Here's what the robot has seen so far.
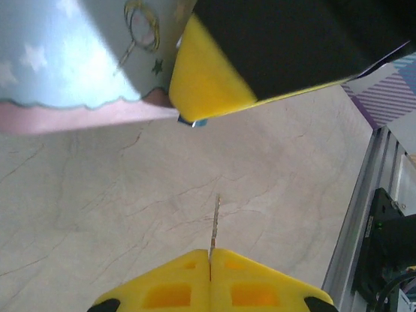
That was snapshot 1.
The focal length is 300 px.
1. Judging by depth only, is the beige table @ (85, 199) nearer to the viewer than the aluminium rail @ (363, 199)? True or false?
True.
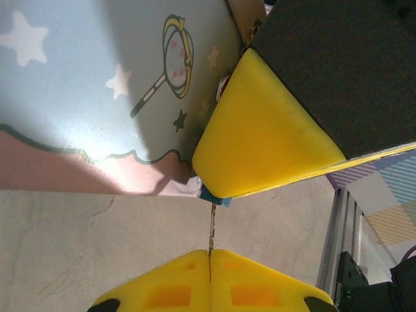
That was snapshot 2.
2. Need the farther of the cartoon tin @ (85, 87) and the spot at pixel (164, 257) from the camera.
The spot at pixel (164, 257).
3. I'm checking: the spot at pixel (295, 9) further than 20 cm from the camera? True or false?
False.
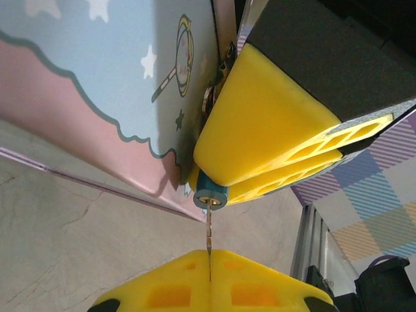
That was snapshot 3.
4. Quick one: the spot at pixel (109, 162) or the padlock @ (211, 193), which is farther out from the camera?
The padlock @ (211, 193).
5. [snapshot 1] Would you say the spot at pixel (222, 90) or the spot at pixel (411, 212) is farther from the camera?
The spot at pixel (411, 212).
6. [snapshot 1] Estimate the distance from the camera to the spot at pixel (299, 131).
40.8 cm.
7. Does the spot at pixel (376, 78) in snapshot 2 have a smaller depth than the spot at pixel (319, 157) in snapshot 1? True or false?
True.
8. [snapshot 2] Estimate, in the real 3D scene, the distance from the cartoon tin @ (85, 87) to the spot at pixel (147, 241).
19.5 cm.
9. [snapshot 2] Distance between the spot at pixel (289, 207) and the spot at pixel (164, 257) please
24.4 cm.
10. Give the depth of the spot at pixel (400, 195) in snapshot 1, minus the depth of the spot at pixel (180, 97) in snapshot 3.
43.5 cm.
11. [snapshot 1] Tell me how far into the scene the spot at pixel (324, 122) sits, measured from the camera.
46.2 cm.
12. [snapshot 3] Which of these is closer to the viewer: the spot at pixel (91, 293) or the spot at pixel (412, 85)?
The spot at pixel (412, 85).
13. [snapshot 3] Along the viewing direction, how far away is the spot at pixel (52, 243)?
19.0 cm.
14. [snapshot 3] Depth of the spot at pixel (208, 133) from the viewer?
8.5 cm.
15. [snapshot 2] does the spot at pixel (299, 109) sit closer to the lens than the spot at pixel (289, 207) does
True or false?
True.
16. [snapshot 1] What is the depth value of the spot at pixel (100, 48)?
9.1 cm.
